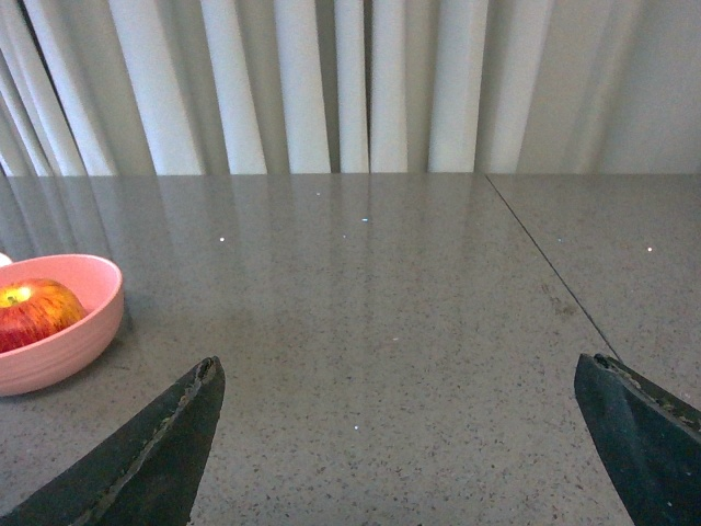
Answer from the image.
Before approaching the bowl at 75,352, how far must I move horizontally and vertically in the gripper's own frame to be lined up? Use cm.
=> left by 19.2 centimetres / down by 12.3 centimetres
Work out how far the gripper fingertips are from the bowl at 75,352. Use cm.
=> 27.1 centimetres
